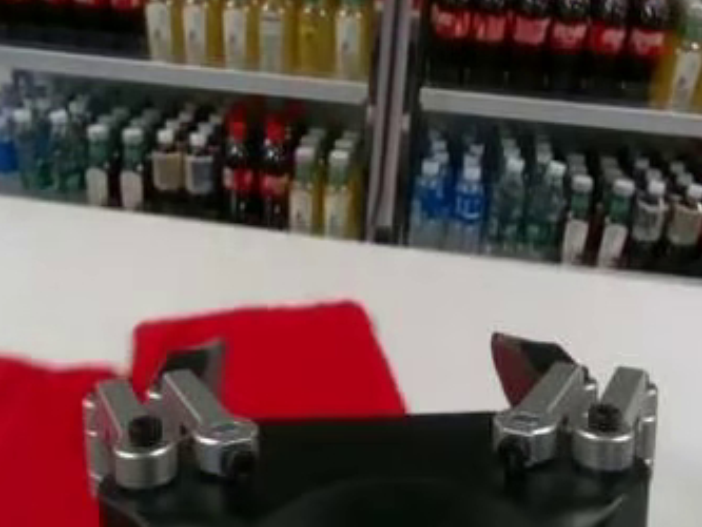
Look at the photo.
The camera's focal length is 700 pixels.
[request] How far away does pixel (673,279) sit from the point where this was shot? (in feet)
[reply] 4.5 feet
[request] closest to cam between pixel (241,256) and pixel (53,464)?
[reply] Pixel (53,464)
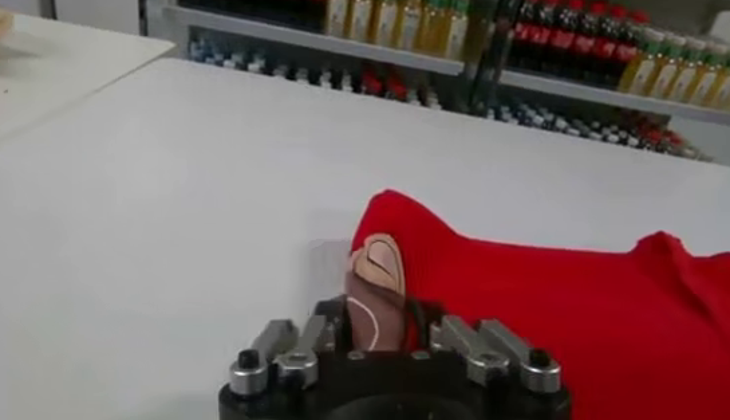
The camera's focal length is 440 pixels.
[request] How far away does pixel (213,50) sit from the point where this was shot? (in feet)
[reply] 4.8 feet
[request] closest to cam between pixel (430,289) and pixel (232,85)?
[reply] Pixel (430,289)
